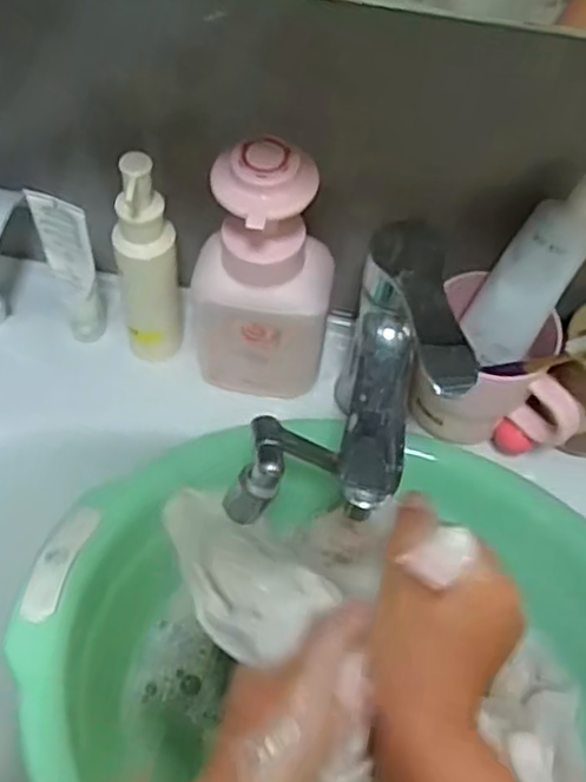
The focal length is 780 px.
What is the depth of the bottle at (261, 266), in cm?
51.1
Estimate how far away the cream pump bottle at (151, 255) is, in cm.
52.6
